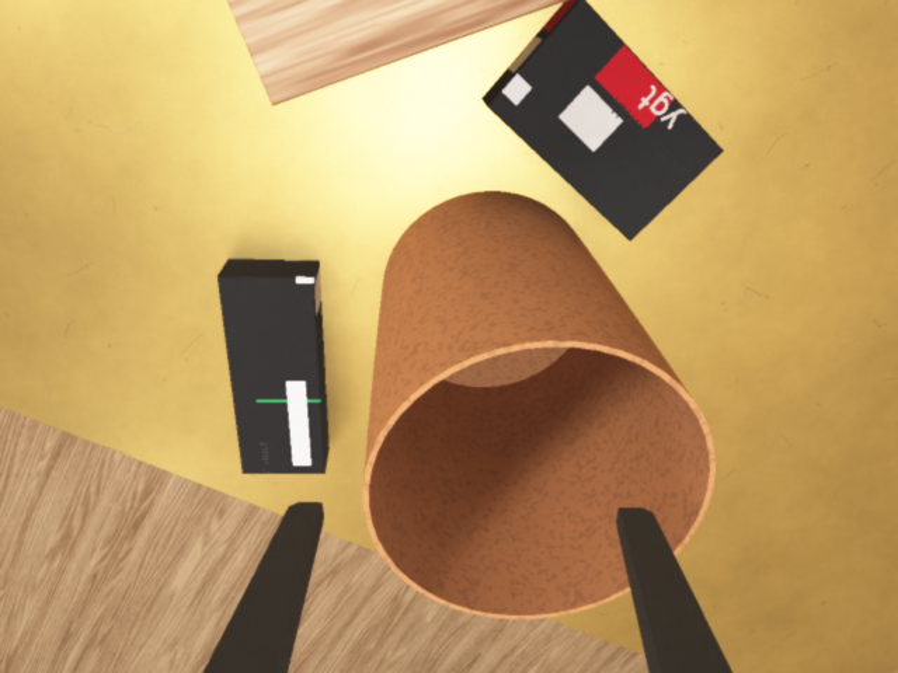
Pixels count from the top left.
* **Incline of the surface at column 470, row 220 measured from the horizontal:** 89°
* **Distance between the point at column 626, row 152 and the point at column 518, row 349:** 16.2 centimeters
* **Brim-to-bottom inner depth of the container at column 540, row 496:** 16.1 centimeters
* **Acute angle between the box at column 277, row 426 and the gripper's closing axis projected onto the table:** 87°
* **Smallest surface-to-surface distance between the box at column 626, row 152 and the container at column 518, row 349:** 1.5 centimeters
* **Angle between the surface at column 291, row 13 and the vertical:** 90°
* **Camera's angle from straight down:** 28°
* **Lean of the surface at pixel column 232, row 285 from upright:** 89°
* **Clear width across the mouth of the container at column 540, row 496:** 11.5 centimeters
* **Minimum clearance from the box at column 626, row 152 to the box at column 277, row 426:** 11.8 centimeters
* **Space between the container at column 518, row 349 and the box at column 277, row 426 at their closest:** 3.3 centimeters
